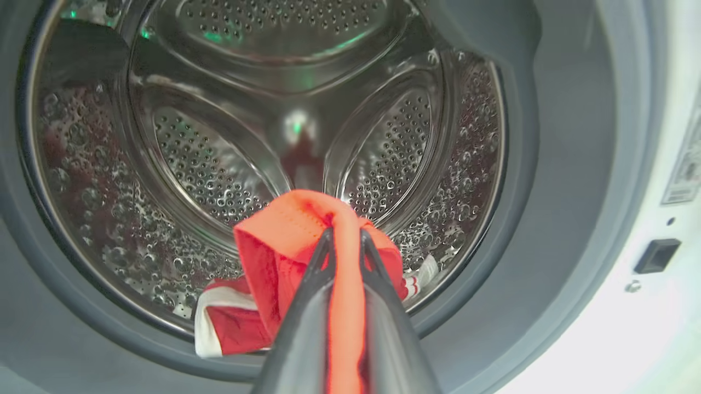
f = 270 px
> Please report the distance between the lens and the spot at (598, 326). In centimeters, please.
13.9
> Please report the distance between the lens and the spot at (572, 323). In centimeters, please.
13.3
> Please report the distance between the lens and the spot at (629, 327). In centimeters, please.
14.2
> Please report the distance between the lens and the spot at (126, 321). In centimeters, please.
18.5
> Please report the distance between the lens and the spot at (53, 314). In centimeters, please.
14.8
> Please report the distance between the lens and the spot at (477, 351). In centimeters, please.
14.3
